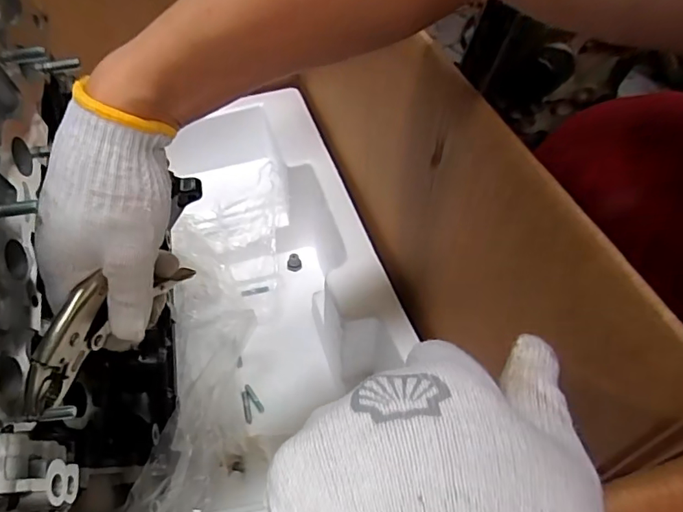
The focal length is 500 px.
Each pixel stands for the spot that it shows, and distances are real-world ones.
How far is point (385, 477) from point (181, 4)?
0.247 metres

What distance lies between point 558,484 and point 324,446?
0.072 m

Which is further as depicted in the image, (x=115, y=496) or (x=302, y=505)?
(x=115, y=496)

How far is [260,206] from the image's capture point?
2.671 feet

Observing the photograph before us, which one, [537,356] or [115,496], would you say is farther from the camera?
[115,496]

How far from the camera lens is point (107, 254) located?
0.875 feet

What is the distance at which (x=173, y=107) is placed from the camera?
279mm

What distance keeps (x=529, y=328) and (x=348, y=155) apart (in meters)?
0.389

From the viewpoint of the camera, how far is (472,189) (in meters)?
0.399

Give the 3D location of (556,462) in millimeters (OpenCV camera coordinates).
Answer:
(66, 66, 164)

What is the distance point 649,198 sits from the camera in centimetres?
33.6

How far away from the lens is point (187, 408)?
0.481 m

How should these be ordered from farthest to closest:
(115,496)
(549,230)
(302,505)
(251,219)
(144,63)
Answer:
(251,219) → (115,496) → (549,230) → (144,63) → (302,505)

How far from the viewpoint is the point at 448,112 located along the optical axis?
416 mm

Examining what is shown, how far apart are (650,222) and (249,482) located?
16.96 inches

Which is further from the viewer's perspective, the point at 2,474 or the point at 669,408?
the point at 669,408

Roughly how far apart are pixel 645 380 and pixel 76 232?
302 millimetres

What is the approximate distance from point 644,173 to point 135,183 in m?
0.295

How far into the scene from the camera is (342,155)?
27.22 inches

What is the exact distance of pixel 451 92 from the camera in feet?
1.347

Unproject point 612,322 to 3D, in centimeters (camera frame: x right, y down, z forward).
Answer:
(13.7, 3.7, 28.5)

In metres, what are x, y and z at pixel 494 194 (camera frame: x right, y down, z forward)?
(0.100, -0.039, 0.371)

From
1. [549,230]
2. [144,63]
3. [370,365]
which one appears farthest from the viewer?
[370,365]
